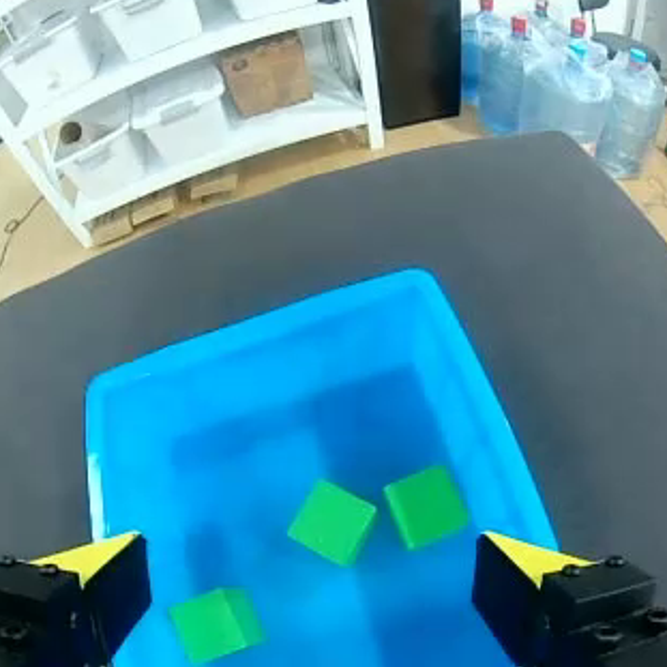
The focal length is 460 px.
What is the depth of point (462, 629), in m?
0.18
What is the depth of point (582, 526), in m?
0.20
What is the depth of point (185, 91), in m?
1.13
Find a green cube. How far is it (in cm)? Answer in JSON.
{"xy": [335, 520], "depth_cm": 19.0}
